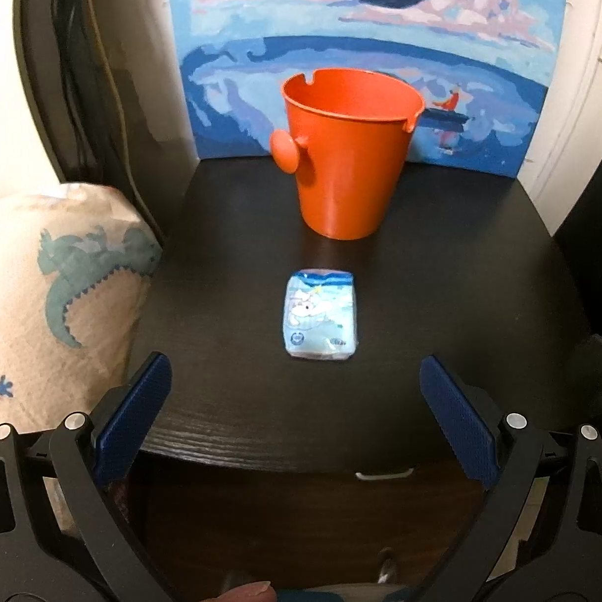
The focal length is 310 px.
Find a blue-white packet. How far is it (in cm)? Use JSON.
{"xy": [318, 324], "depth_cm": 24.8}
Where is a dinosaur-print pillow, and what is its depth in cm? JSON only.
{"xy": [69, 283], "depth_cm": 22.0}
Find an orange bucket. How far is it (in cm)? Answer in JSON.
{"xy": [351, 122], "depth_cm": 18.9}
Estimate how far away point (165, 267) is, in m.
0.298
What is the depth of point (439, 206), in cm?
34.0
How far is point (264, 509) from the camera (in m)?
0.534
